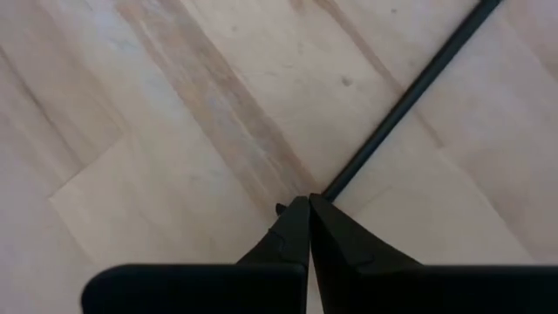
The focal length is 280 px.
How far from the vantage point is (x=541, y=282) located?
1.35 inches

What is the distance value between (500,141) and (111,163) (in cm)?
12.4

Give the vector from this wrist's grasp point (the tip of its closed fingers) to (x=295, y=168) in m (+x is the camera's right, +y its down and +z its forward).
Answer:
(-0.006, -0.015, -0.021)

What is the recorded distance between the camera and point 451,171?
0.09m

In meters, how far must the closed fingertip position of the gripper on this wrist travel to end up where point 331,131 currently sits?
0.03

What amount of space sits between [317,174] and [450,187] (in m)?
0.04

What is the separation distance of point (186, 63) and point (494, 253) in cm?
11.7

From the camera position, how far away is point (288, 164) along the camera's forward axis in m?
0.09

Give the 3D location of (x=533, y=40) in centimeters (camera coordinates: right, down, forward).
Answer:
(8.2, -3.8, 9.1)

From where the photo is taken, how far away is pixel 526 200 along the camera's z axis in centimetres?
9.3

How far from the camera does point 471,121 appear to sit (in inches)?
3.54

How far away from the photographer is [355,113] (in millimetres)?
89

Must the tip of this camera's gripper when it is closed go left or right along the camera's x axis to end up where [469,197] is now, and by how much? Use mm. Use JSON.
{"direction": "right", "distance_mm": 51}

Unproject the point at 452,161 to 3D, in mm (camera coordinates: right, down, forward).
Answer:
(55, 1, 90)

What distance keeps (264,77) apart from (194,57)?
0.02m

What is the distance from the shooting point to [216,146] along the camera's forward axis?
8.7 cm

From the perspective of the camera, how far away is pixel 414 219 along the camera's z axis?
8.9cm

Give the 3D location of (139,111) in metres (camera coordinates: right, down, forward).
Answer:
(-0.043, -0.014, 0.085)

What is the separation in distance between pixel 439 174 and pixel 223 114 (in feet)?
0.23

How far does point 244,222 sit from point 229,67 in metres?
0.05

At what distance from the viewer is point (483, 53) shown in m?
0.09
